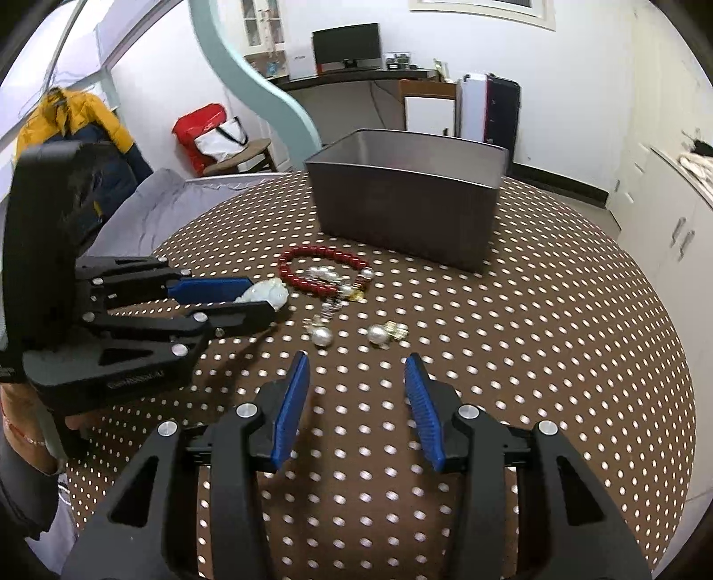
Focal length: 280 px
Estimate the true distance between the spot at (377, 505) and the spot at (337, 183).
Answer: Approximately 20 cm.
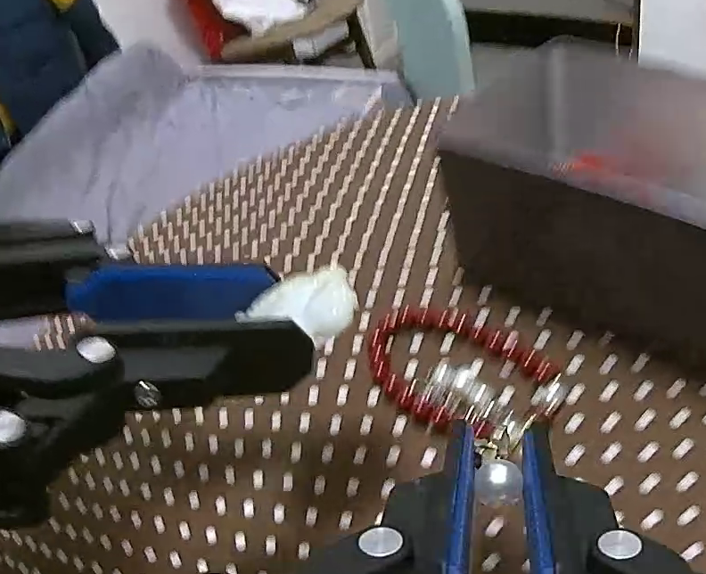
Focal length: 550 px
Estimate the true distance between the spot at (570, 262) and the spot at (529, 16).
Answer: Approximately 220 cm.
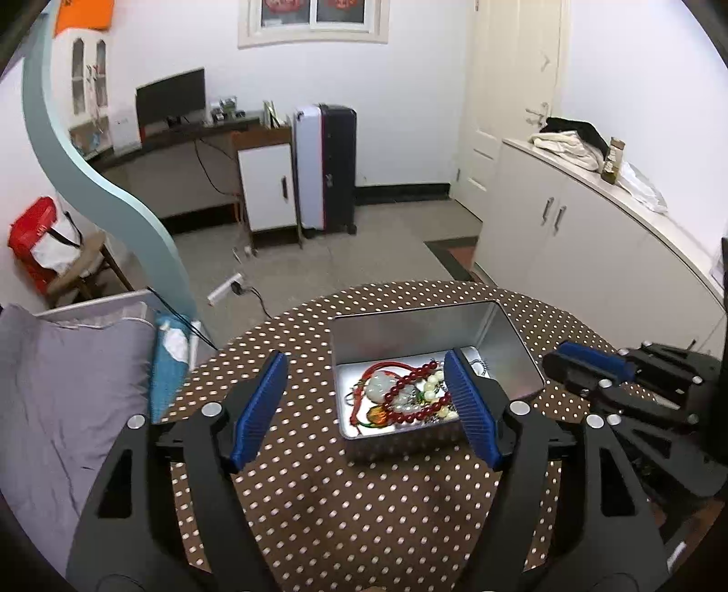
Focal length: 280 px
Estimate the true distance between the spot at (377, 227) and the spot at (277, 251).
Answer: Approximately 68 cm.
